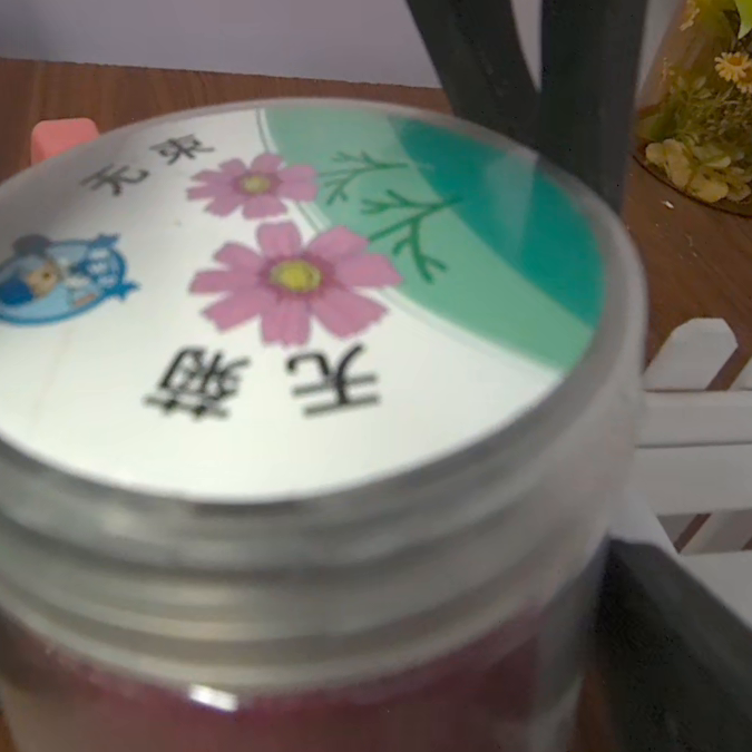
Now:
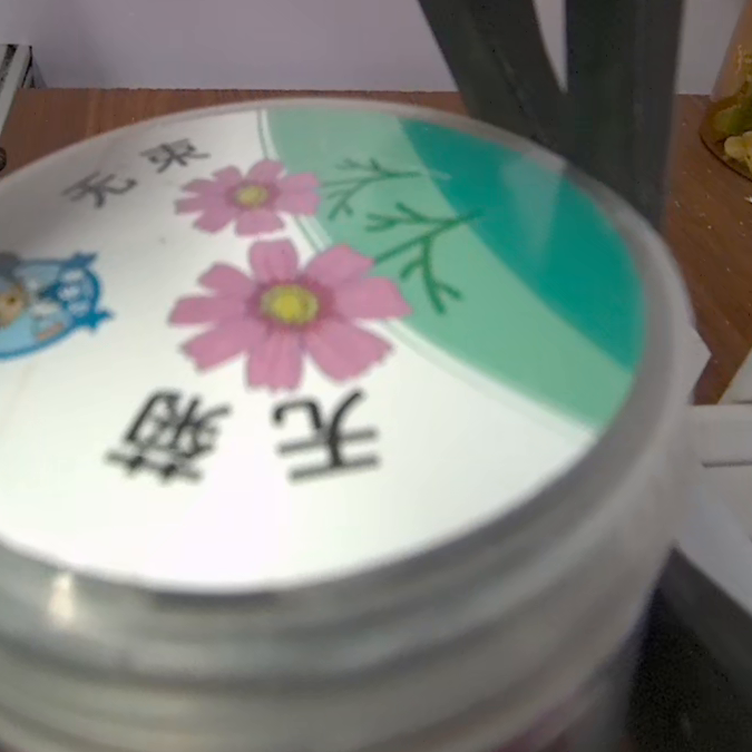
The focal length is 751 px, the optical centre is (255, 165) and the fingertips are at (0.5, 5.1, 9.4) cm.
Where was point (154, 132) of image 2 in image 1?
[160, 128]
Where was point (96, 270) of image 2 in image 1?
[120, 248]
